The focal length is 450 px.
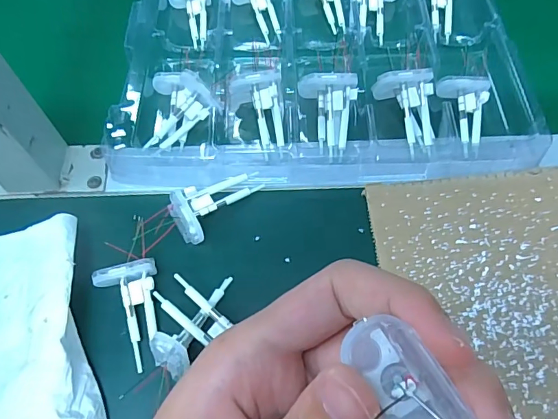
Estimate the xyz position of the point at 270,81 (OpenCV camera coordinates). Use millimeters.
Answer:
(-6, -93, 326)

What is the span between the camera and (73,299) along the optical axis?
27.8cm

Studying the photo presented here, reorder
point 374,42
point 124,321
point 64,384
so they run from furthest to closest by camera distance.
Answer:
point 374,42
point 124,321
point 64,384

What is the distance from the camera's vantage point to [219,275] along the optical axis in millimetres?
284

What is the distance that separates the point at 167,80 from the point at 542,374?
1.054 ft

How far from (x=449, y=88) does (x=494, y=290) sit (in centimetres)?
15.6

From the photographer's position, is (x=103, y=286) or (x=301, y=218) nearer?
(x=103, y=286)

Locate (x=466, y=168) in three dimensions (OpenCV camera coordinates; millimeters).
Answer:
(133, -29, 317)

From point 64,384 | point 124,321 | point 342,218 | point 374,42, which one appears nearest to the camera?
point 64,384

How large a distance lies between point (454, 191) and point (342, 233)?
0.083 meters

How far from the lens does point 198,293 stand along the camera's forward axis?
26.9cm

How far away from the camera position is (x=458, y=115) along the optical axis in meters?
0.337

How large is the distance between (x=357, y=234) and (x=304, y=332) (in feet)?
0.574

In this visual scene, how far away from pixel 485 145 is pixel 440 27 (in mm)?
125

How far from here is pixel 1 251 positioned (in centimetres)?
29.1

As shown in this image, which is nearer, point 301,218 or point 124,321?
point 124,321

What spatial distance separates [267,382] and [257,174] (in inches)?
7.82

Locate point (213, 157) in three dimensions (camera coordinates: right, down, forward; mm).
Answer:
(-49, -38, 332)

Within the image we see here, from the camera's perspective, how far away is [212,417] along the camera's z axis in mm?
133

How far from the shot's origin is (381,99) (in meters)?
0.350

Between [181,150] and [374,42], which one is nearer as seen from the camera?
[181,150]

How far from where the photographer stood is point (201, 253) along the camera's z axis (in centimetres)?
29.8

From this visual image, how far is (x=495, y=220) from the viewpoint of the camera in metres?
0.298
